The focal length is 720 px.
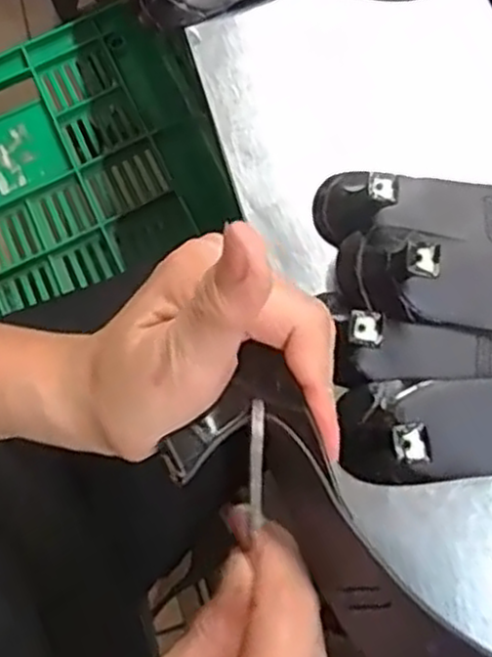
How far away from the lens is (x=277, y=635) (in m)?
0.27

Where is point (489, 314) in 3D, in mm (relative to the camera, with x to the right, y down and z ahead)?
(129, -12, 403)

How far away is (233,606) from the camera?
0.28m

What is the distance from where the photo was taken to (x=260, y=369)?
0.854 feet

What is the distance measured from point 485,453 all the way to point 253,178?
0.625 ft

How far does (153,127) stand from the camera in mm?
674

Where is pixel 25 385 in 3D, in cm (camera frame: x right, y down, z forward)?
(-8.2, 1.9, 27.6)

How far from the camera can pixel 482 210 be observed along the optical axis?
417mm

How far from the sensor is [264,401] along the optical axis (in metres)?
0.26

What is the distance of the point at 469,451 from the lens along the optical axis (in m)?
0.39

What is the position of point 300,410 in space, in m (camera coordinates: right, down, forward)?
(0.017, 0.024, 0.254)

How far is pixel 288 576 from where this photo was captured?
27.5 centimetres

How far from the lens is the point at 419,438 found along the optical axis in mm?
358
